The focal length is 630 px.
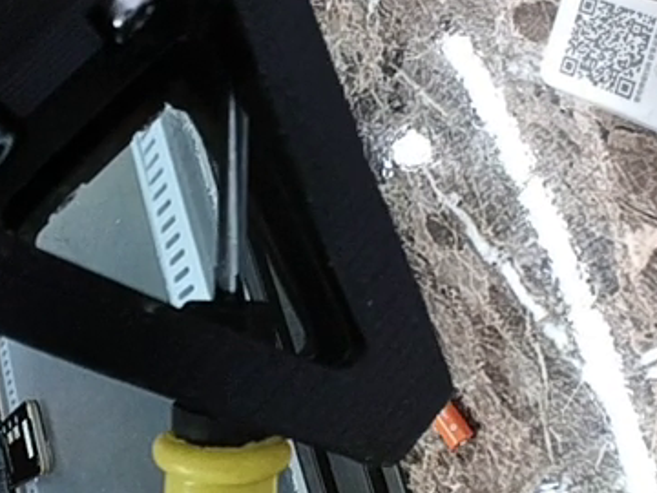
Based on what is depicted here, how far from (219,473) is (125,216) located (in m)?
0.35

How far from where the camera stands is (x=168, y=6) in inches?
2.50

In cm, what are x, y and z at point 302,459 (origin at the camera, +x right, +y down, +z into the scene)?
(-1.0, 10.2, 29.0)

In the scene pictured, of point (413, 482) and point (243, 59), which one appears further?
point (413, 482)

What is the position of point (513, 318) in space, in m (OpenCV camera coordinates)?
(0.066, 0.025, 0.216)

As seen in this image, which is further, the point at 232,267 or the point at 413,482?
the point at 413,482

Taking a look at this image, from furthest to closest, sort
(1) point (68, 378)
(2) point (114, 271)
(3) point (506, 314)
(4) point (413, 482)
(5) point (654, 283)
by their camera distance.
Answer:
(1) point (68, 378) → (2) point (114, 271) → (4) point (413, 482) → (3) point (506, 314) → (5) point (654, 283)

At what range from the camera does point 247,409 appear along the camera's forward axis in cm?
6.9

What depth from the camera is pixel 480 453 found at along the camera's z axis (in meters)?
0.22

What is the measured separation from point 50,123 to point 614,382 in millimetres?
188

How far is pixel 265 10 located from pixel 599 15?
142 mm

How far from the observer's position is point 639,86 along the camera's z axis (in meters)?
0.16

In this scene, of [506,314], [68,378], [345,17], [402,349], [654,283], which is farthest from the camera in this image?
[68,378]

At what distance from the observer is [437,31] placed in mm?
234

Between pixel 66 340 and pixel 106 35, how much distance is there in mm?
32

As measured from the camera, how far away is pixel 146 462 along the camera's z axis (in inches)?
15.11

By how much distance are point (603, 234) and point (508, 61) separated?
2.75 inches

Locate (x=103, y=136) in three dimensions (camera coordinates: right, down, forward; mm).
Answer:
(-35, -17, 92)

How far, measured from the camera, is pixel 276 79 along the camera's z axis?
0.221 feet

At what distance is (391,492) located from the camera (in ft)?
0.83

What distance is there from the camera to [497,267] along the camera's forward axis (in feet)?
0.72

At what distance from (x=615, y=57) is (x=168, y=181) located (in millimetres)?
268

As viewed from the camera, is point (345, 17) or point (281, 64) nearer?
point (281, 64)
